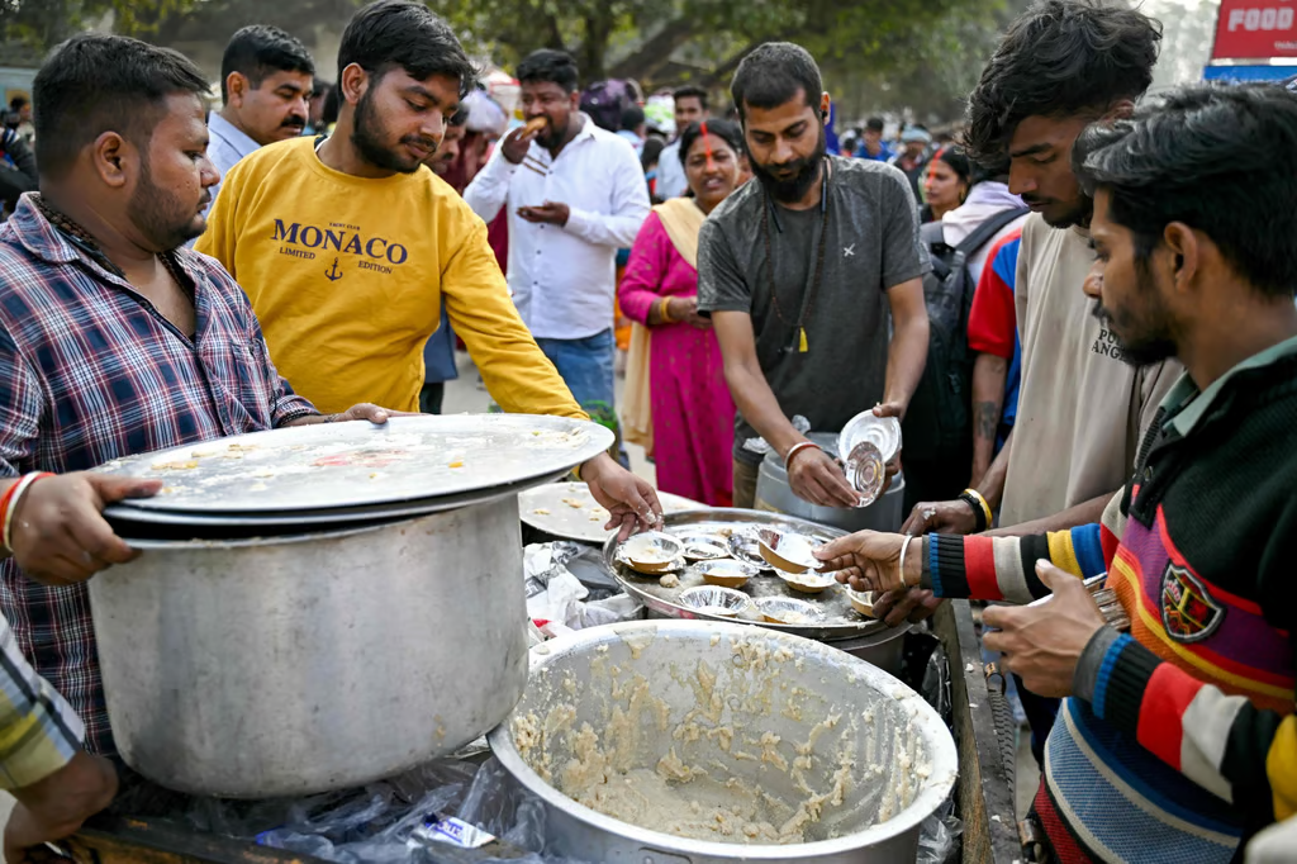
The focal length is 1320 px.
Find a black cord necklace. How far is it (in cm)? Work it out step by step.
Location: (816, 275)
Opposite edges: (790, 354), (826, 158)
Span in pixels = √((826 − 790)² + (354 − 158)²) = 199 px
Real span ≈ 38.6 cm
Depth = focal length × real span / span in pixels = 1320 × 38.6 / 199 = 256.0 cm
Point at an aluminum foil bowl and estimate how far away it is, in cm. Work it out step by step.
Location: (716, 599)
Opposite edges: (680, 596), (751, 603)
Span in pixels = √((751 − 680)² + (603 − 596)²) = 71 px
Real span ≈ 10.4 cm
Depth = focal length × real span / span in pixels = 1320 × 10.4 / 71 = 193.4 cm
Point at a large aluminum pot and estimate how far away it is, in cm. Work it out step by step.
Location: (726, 737)
Opposite edges: (504, 721), (956, 764)
Span in pixels = √((956 − 504)² + (764 − 721)²) = 454 px
Real span ≈ 56.8 cm
Depth = focal length × real span / span in pixels = 1320 × 56.8 / 454 = 165.1 cm
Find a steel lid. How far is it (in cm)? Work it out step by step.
Location: (361, 461)
Opposite edges: (96, 469), (609, 441)
Span in pixels = √((609 − 96)² + (469 − 441)²) = 514 px
Real span ≈ 52.9 cm
Depth = focal length × real span / span in pixels = 1320 × 52.9 / 514 = 135.9 cm
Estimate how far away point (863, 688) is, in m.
1.604
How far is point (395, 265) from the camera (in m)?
2.122
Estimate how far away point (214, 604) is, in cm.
121.2
